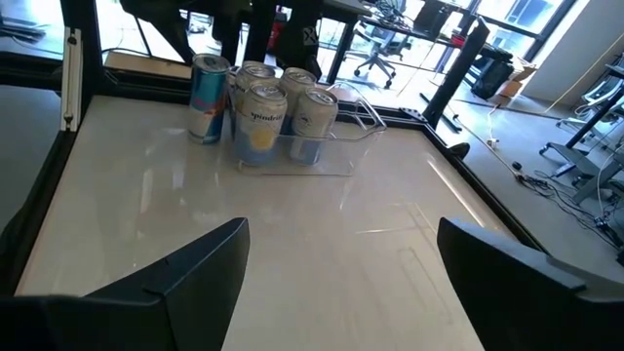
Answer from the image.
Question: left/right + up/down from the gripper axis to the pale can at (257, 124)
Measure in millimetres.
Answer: left by 96 millimetres, down by 34 millimetres

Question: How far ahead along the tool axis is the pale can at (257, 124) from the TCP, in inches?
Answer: 13.9 inches

